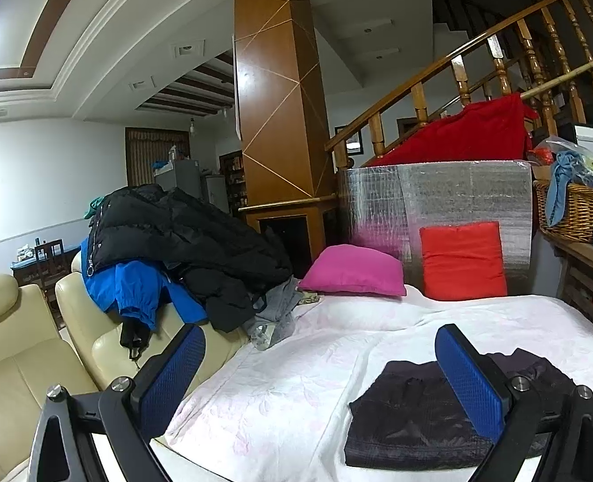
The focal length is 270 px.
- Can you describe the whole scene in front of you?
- I see a living space with a bed covered in a white sheet, holding a pink cushion, a red cushion and a folded dark garment. To the left, cream seating is piled with black and blue clothing. Behind are a wooden pillar, a silvery reflective sheet and a staircase with a red cloth draped near its railing.
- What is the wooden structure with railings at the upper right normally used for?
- Walking between floors
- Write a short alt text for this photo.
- A robot gripper faces a white-covered bed with cushions and folded dark clothing, beside a cream sofa piled with jackets.
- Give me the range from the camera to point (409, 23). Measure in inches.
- I'd say 95.6 in.
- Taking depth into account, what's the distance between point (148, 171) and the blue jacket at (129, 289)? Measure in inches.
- Close to 175.8 in.
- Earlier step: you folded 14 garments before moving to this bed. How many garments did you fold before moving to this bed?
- I folded 14 garments before moving to this bed.
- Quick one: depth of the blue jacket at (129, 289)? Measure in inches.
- The depth is 23.3 in.
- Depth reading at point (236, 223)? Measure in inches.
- Estimated at 41.2 in.
